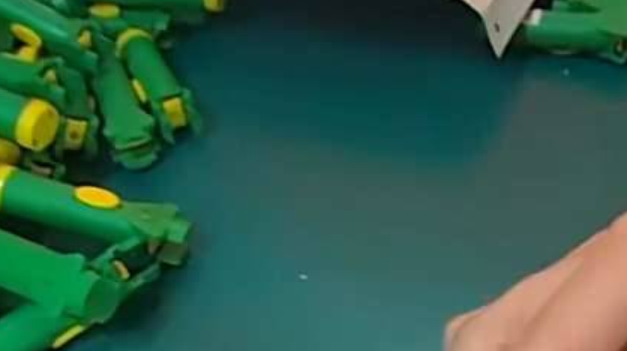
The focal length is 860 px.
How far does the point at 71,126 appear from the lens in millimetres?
394

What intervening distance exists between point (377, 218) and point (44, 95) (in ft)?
0.614

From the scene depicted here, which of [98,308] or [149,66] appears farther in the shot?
[149,66]

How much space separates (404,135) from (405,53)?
4.4 centimetres

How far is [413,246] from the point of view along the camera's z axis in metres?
0.478

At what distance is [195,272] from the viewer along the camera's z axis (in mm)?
356

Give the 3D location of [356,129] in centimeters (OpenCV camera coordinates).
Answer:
(2.2, -2.4, 44.6)

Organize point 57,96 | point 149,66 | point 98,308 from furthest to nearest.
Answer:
point 149,66
point 57,96
point 98,308

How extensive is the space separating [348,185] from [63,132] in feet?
0.497

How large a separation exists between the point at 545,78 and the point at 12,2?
260mm

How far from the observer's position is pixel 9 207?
0.346 meters

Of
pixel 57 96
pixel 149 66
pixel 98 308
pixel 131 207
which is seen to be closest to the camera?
pixel 98 308

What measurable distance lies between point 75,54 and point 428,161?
0.184 metres

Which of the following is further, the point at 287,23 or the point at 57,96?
the point at 287,23

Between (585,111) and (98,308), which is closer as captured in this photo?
(98,308)

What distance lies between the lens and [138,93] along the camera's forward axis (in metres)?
0.414

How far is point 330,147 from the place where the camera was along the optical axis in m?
0.455

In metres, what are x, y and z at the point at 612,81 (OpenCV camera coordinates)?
(0.144, -0.045, 0.414)

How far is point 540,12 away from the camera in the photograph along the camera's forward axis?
0.422m

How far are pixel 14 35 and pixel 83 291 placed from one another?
17.4 centimetres

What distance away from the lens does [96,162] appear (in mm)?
401

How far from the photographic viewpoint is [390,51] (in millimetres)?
430

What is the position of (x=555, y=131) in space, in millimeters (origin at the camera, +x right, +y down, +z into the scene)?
(120, -22, 427)
